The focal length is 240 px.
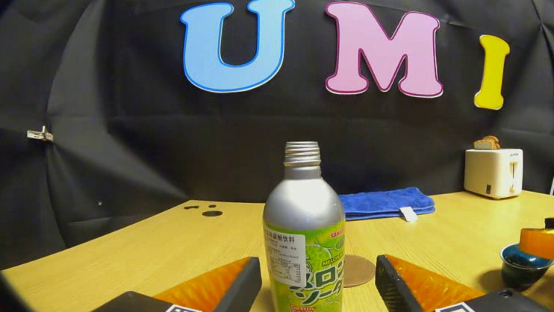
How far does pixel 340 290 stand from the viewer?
16.7 cm

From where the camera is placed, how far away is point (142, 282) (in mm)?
254

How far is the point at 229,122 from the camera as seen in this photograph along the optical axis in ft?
2.110

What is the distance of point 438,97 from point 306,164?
2.091 ft

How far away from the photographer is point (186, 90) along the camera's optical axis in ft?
2.032

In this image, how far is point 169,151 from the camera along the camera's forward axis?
0.676 m

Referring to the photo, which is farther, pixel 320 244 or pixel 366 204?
pixel 366 204

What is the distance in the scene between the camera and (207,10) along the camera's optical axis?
21.76 inches

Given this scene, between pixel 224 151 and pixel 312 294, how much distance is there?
22.01 inches

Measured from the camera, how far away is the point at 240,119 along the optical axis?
638 millimetres

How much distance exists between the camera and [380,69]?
559 millimetres

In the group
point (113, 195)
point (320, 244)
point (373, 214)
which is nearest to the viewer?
point (320, 244)

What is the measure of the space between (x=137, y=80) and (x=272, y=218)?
27.35 inches

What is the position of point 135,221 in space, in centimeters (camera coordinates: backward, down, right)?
(-67.5, 24.6, -48.4)

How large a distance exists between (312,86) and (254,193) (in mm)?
386

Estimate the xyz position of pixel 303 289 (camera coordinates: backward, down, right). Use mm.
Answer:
(-156, 116, 16)

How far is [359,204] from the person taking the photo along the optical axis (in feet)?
1.924

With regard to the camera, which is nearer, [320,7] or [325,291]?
[325,291]

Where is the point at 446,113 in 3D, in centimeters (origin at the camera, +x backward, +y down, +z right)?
(-58.3, -14.6, 51.2)

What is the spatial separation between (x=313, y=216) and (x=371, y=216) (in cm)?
43.4

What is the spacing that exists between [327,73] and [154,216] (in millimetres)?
636

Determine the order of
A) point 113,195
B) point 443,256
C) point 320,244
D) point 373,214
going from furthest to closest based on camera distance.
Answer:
1. point 113,195
2. point 373,214
3. point 443,256
4. point 320,244

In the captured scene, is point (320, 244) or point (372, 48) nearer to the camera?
point (320, 244)
